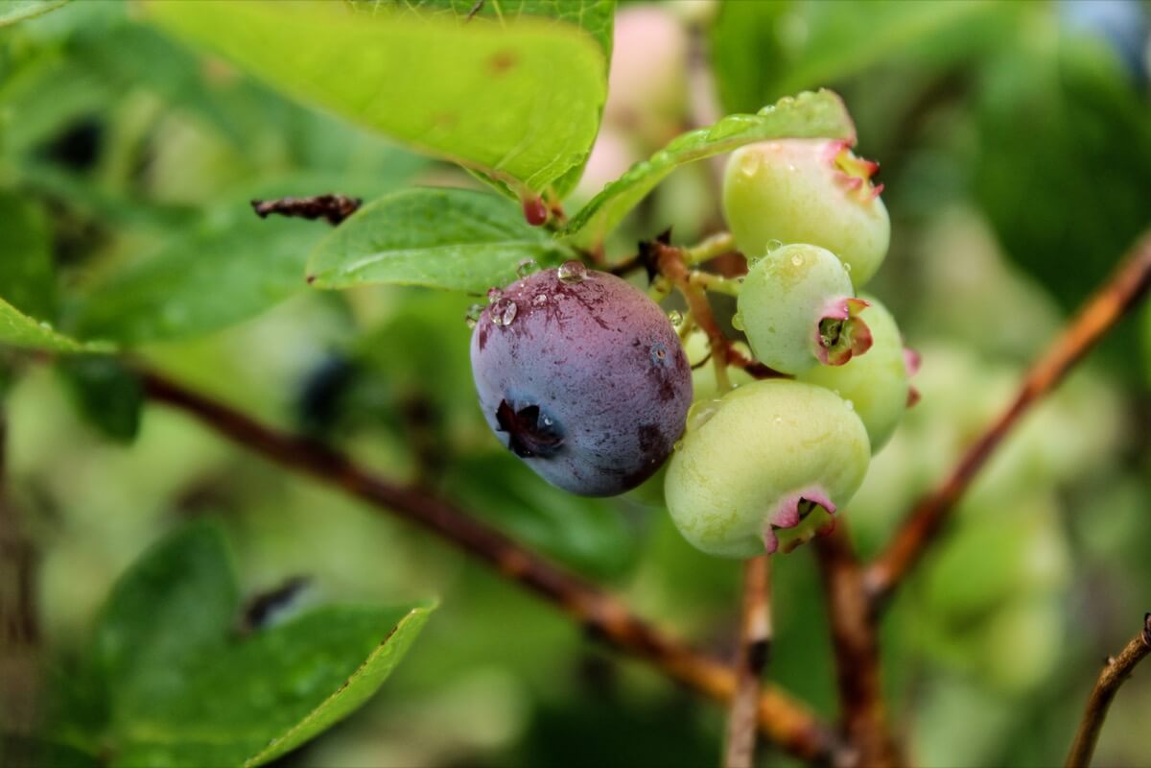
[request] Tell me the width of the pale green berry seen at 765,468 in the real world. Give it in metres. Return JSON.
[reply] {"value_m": 0.013}
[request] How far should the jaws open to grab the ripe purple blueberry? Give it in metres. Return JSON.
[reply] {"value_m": 0.014}
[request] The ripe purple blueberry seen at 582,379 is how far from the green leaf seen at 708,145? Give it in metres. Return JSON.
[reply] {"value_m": 0.016}
